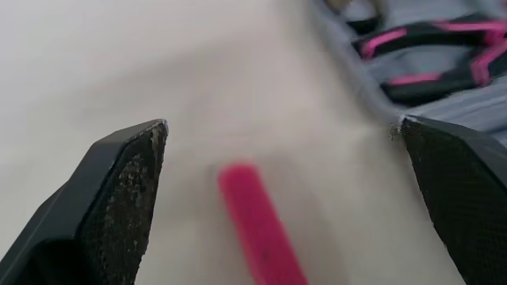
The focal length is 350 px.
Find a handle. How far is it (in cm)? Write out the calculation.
Location: (260, 243)
Edge pixels: (241, 247), (283, 228)
Size in the image = √((283 − 241)² + (247 − 228)²) = 46 px
Real size ≈ 1.9 cm
Depth = focal length × real size ÷ size in the image = 350 × 1.9 ÷ 46 = 14.5 cm
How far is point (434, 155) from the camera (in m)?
0.084
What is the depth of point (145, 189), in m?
0.082
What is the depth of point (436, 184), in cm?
8.3
